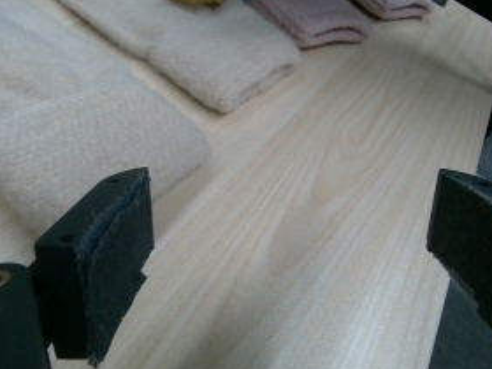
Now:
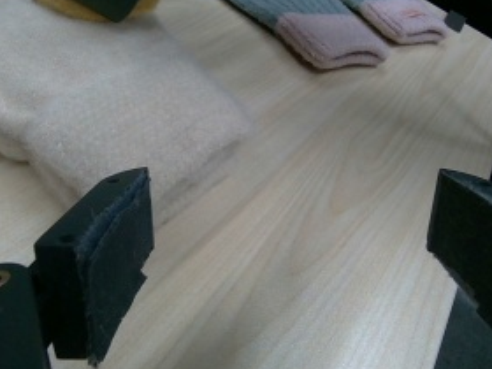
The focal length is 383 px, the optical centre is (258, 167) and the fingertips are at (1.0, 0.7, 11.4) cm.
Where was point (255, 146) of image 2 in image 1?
[230, 133]
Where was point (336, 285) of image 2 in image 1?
[322, 283]
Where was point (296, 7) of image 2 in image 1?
out of view
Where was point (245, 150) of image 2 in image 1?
[219, 137]
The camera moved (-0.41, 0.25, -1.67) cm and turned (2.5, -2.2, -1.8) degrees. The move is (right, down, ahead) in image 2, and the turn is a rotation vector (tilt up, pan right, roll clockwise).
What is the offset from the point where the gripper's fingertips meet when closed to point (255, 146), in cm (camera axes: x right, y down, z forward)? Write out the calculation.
In image 1: (230, 133)
Lens distortion: small
With the camera's turn undone = (230, 133) rotated by (-2.5, 2.2, 1.8) degrees = (246, 149)
Disparity in x = 246 - 255 = -9 px, too small to triangulate
Depth ≈ 20.4 cm
Right of the camera = (x - centre x) · depth / focal length = (255 - 258) · 20.4 / 383 = -0.2 cm
Down from the camera = (y - centre y) · depth / focal length = (146 - 167) · 20.4 / 383 = -1.1 cm
From the fingertips = (right, down, depth) - fingertips = (-0.2, -1.1, 20.4) - (1.0, 0.7, 11.4) = (-1.2, -1.8, 9.0) cm
Between the fingers? no
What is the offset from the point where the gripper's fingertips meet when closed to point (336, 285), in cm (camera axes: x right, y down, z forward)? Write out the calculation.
In image 1: (322, 283)
Lens distortion: small
With the camera's turn undone = (322, 283) rotated by (-2.5, 2.2, 1.8) degrees = (334, 305)
Disparity in y = 305 - 285 = 20 px
Pixels from centre = 305 - 167 = 138 px
Depth = (focal length · move down - pixels from centre · move ahead) / disparity = (383 · 0.25 - 138 · (-1.67)) / 20 = (95.75 - (-230.46)) / 20 = 326.21 / 20 = 16.3 cm
Right of the camera = (x - centre x) · depth / focal length = (336 - 258) · 16.3 / 383 = 3.3 cm
Down from the camera = (y - centre y) · depth / focal length = (285 - 167) · 16.3 / 383 = 5.0 cm
From the fingertips = (right, down, depth) - fingertips = (3.3, 5.0, 16.3) - (1.0, 0.7, 11.4) = (2.3, 4.3, 4.9) cm
Between the fingers? no
